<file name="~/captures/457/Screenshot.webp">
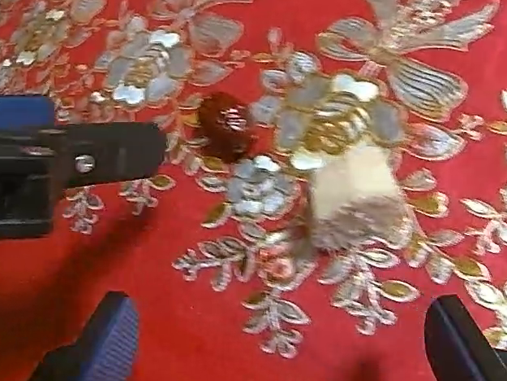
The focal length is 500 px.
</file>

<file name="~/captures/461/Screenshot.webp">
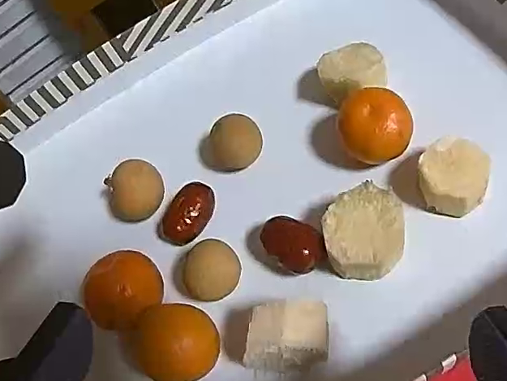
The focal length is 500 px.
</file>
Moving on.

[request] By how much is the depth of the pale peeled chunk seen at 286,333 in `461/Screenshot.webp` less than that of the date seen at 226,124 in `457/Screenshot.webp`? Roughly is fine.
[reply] 0.03 m.
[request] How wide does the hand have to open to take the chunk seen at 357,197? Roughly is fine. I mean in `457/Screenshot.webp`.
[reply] Roughly 0.03 m.
